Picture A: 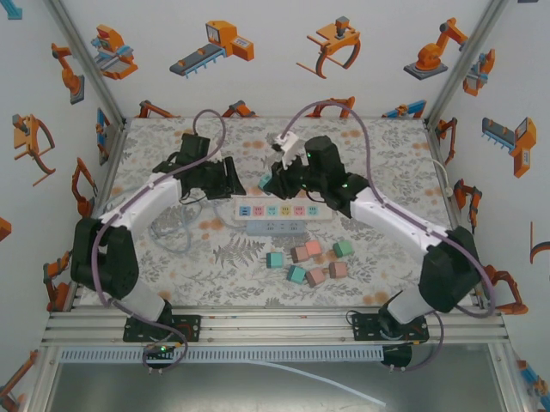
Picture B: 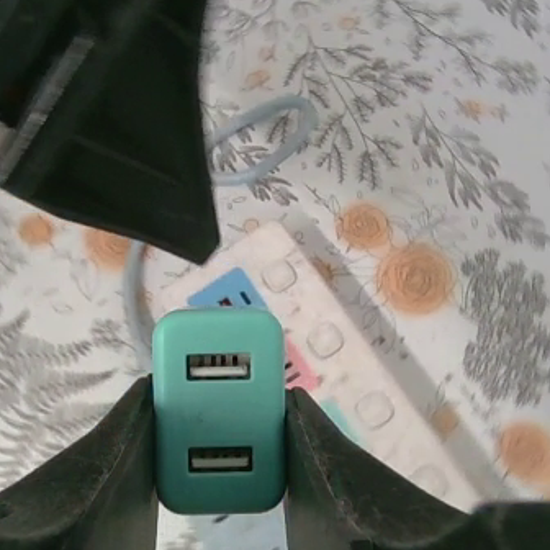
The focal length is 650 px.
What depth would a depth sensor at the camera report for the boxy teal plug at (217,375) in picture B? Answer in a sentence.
The depth of the boxy teal plug at (217,375) in picture B is 12.4 cm.

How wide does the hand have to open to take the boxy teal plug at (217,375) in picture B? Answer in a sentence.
Width-wise, the boxy teal plug at (217,375) in picture B comes in at 2.5 cm.

